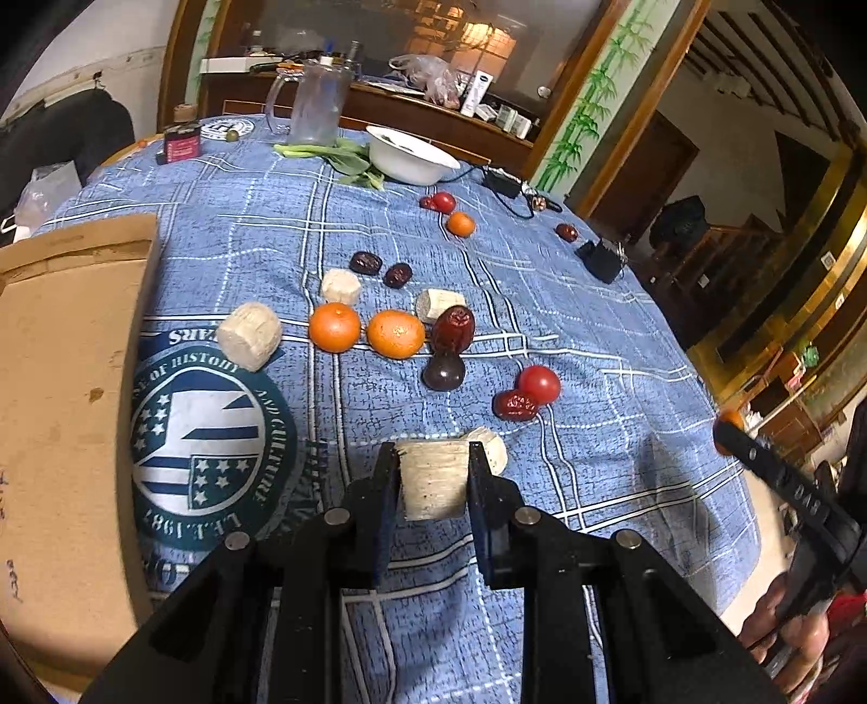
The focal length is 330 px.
[request] Does moving the pale beige chunk @ (432, 480) leftward, as the camera sees it, eat into the gap between it and the fat beige chunk @ (249, 336)?
(a) no (b) yes
[reply] b
[request] From the viewpoint of someone looking out from the camera, is the round logo on their right or left?
(a) right (b) left
[reply] b
[request] To slide the fat beige chunk @ (249, 336) to the horizontal centre of the photo, which way should it move, left or right?
(a) left (b) right
[reply] b
[request] After rotating the image a quarter turn to the right, would the bigger date @ (453, 328) sit above or below the round logo?
(a) above (b) below
[reply] b
[request] With +z pointing forward from the camera, does the round logo have the lesser z coordinate compared with the tomato @ (537, 383)?
(a) yes (b) no
[reply] a
